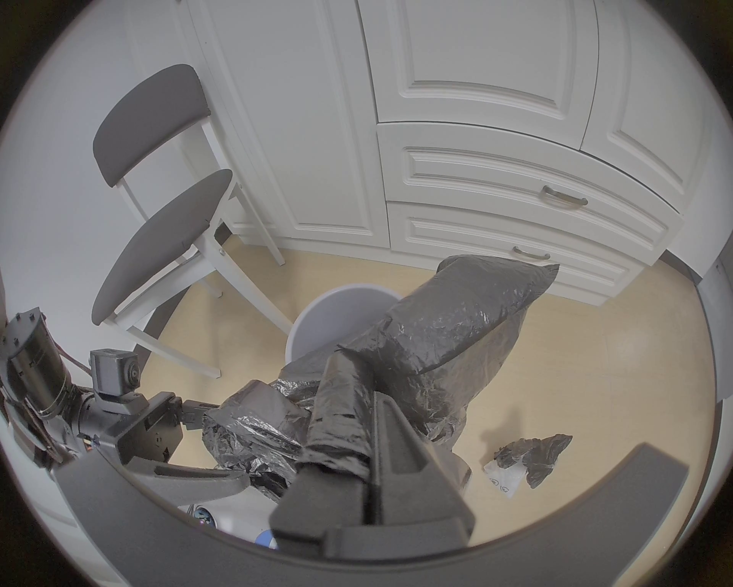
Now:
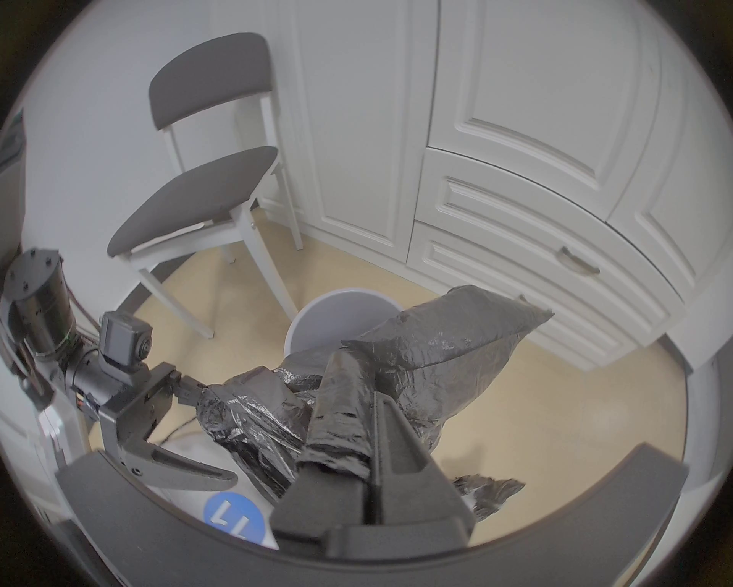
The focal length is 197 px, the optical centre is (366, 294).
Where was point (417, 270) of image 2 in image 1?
[403, 252]
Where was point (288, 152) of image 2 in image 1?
[243, 171]
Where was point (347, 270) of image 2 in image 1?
[335, 271]
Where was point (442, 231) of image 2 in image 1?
[417, 205]
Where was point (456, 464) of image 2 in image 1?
[496, 435]
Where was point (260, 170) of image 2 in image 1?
[217, 195]
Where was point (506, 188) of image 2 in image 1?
[469, 142]
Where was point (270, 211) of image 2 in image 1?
[243, 235]
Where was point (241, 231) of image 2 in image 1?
[211, 261]
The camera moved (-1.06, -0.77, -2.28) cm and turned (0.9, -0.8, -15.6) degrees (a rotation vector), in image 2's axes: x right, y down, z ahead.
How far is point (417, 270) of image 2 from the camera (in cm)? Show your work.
Same point in image 1: (403, 252)
Lens distortion: small
Corrected for the turn = (403, 252) rotated by (-0.9, 0.8, 15.6) degrees = (415, 267)
Disparity in y = 267 - 270 = -3 px, too small to triangulate
Depth by eye ≈ 64.4 cm
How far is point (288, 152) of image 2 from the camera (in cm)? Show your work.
Same point in image 1: (243, 171)
Lens distortion: too large to triangulate
Depth by eye ≈ 53.9 cm
